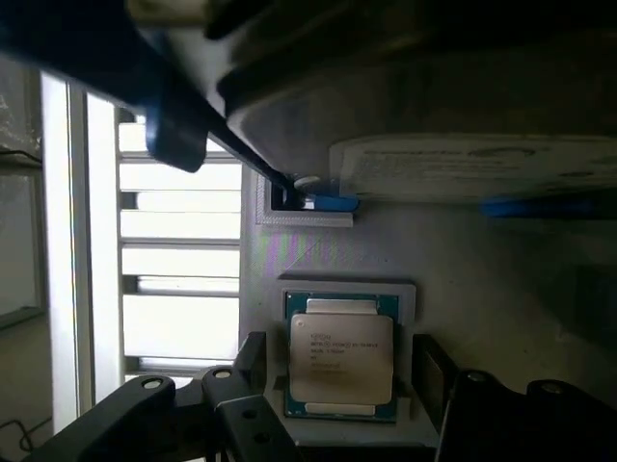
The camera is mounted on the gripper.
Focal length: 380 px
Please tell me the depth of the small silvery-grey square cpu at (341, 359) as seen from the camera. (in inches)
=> 6.0 in
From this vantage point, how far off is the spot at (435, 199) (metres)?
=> 0.142 m
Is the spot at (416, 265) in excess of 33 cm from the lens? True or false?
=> false
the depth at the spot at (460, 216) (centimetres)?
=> 16.0 cm
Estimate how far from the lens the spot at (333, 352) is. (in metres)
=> 0.154 m
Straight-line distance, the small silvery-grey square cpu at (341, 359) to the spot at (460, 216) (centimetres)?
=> 7.8 cm
